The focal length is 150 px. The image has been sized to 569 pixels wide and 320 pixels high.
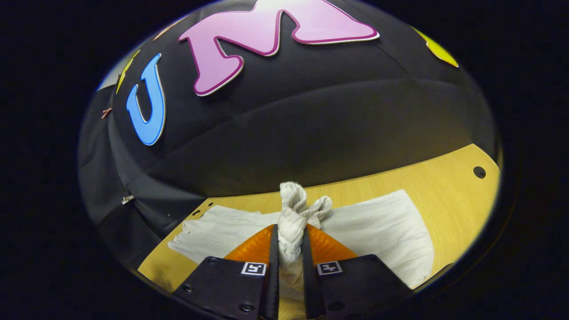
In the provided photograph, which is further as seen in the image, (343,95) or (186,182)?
(186,182)

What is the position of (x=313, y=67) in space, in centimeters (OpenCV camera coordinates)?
(4.4, -16.9, 17.0)

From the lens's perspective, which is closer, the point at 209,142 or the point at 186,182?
the point at 209,142

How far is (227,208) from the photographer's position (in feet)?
1.28

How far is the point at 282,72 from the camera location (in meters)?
0.18

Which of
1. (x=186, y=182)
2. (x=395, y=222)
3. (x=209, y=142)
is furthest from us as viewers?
(x=186, y=182)

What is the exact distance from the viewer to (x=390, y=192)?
22.4cm

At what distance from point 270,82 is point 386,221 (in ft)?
1.01

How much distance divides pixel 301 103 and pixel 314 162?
141mm

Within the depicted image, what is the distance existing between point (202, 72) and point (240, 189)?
1.199ft

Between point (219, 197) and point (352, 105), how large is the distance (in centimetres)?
53.3

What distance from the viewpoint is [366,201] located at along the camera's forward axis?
0.709ft

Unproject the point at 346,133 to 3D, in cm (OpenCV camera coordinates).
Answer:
(11.1, -6.2, 23.6)

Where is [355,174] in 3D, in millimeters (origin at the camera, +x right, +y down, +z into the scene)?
(163, 28, 299)

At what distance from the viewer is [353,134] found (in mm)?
235

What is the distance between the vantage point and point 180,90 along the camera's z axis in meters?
0.21

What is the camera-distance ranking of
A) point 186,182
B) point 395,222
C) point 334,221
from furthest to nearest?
point 186,182 → point 334,221 → point 395,222

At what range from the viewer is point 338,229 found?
7.45 inches

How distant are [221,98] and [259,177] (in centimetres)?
23.1

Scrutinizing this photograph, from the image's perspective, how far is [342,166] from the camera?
0.29 meters

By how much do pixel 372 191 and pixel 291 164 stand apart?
7.38 inches

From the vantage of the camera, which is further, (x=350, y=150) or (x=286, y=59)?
(x=350, y=150)

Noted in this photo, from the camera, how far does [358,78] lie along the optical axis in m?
0.17
